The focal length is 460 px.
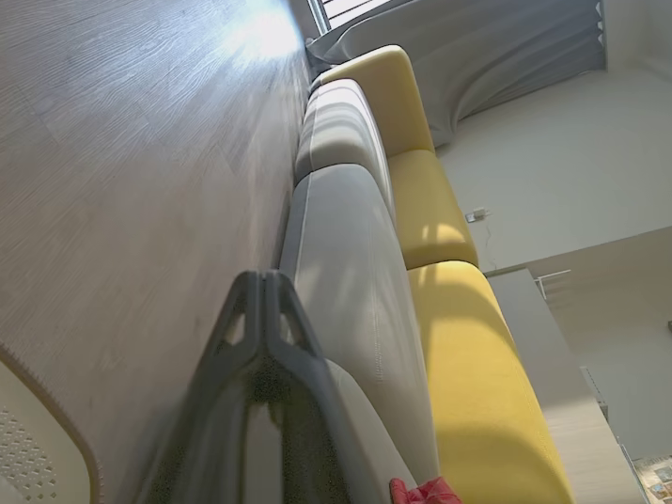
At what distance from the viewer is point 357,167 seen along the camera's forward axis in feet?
5.978

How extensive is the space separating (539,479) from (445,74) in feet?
10.413

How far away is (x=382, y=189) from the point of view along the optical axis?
2058 millimetres

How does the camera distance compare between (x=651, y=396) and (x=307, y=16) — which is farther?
(x=307, y=16)

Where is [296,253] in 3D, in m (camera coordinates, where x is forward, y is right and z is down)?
(1.397, -0.123, 0.004)

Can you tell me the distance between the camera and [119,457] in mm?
639

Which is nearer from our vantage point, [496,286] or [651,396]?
[651,396]

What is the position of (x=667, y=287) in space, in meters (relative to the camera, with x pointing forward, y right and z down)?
(2.437, 1.604, 0.168)

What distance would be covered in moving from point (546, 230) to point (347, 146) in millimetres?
1255

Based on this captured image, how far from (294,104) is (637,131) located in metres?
2.223

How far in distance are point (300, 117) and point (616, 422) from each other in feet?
6.563

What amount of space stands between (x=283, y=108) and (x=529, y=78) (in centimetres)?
258.0

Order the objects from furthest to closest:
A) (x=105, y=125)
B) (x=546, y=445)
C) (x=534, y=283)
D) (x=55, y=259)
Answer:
1. (x=534, y=283)
2. (x=546, y=445)
3. (x=105, y=125)
4. (x=55, y=259)

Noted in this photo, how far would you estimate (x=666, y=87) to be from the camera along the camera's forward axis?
3.452 meters

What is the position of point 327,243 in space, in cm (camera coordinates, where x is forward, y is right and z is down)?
(138.9, -3.0, -2.7)

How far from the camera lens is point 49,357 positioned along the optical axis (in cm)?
56.4

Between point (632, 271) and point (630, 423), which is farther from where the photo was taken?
point (632, 271)

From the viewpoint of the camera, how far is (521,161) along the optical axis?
3232 mm

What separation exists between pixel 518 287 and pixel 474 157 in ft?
4.781

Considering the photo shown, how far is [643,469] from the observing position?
1.626m

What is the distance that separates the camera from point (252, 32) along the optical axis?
81.22 inches

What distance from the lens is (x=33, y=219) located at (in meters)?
0.595

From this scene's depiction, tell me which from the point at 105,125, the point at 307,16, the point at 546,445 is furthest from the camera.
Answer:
the point at 307,16
